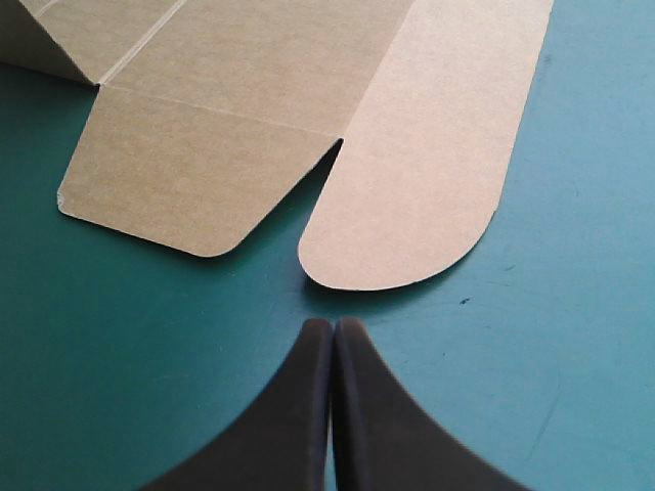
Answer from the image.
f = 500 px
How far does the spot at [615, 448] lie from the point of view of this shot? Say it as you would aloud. Twenty-three centimetres
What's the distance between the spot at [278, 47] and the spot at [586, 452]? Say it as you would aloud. Thirty-two centimetres
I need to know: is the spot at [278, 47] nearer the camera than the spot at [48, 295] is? No
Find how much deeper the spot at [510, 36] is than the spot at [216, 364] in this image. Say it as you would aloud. Fourteen centimetres
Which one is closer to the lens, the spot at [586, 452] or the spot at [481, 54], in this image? The spot at [586, 452]
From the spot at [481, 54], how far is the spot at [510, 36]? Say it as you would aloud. Three centimetres
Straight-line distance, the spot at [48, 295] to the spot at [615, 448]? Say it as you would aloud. Twenty-nine centimetres
